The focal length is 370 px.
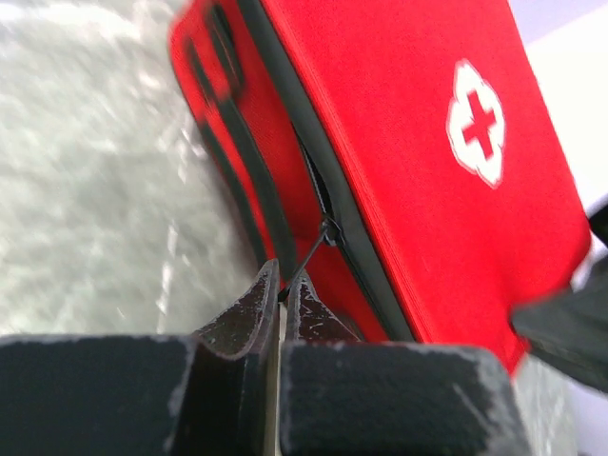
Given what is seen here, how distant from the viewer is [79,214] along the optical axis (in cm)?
16.1

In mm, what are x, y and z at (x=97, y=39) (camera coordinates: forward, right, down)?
(180, -101, -92)

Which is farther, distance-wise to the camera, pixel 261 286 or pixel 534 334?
pixel 534 334

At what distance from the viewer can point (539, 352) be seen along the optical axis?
0.221 meters

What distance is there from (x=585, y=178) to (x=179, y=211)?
0.665 meters

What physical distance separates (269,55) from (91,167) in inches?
3.82

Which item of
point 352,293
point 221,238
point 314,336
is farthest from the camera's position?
point 221,238

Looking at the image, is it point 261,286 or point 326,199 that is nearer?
point 261,286

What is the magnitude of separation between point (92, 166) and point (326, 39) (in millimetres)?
117

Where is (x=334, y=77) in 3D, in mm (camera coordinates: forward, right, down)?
(142, 12, -57)

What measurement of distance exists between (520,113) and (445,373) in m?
0.263

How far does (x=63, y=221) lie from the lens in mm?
157

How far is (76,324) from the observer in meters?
0.153

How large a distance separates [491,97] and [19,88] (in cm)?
24.3

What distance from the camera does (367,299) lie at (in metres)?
0.155

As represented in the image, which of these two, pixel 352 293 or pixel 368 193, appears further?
pixel 352 293

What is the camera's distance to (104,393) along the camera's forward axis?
3.1 cm

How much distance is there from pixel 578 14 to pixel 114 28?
0.793 meters

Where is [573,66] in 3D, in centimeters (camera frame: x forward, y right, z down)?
(65.4, 47.5, -28.6)

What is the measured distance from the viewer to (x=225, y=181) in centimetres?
19.9

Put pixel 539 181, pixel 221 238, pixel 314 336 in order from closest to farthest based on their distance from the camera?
pixel 314 336 → pixel 221 238 → pixel 539 181

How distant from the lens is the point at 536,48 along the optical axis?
0.712m

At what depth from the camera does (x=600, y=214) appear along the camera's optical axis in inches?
11.41
